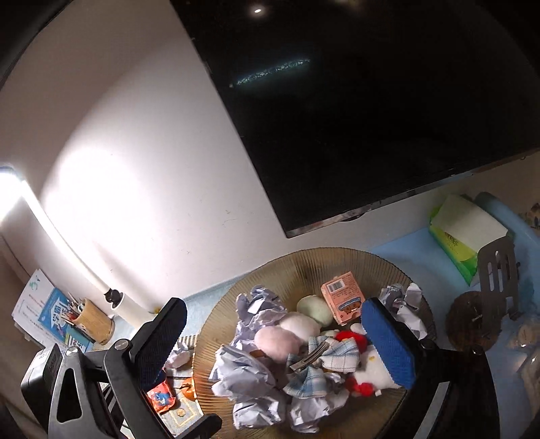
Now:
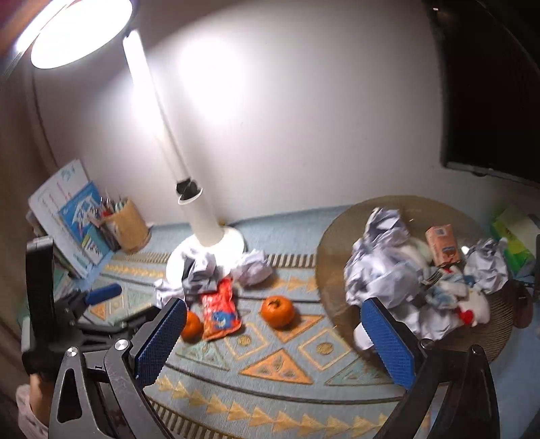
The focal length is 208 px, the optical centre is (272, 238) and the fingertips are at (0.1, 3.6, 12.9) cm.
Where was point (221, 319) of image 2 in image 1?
[161, 398]
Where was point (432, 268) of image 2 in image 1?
[322, 336]
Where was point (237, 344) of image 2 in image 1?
[177, 415]
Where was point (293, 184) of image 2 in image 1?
[191, 270]
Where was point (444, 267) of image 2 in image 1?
[342, 329]
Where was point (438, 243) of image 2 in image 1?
[333, 301]
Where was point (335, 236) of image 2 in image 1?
[221, 318]
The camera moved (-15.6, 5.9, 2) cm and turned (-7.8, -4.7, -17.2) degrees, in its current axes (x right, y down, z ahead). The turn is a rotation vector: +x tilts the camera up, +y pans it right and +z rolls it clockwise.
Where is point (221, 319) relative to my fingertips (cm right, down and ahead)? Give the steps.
Same point in image 1: (161, 398)
Lens distortion: too large to triangulate
Depth ~ 25.1 cm
Right of the camera ~ -6.7 cm
Down from the camera ~ 10.6 cm
From the fingertips = (right, down, depth) - fingertips = (-6.7, 10.6, 25.1) - (0.1, 3.6, 12.9) = (-6.8, 7.0, 12.2) cm
If I closed now, would that point be between the fingertips? no
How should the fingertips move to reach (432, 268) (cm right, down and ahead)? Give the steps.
Same point in image 1: (322, 336)
Lens distortion: too large to triangulate
Depth ~ 18.9 cm
Right of the camera ~ 18.9 cm
Down from the camera ~ 3.5 cm
From the fingertips = (right, down, depth) - fingertips = (18.9, 3.5, 18.9) - (0.1, 3.6, 12.9) = (18.8, -0.1, 6.0) cm
If I closed now, would that point be between the fingertips? no
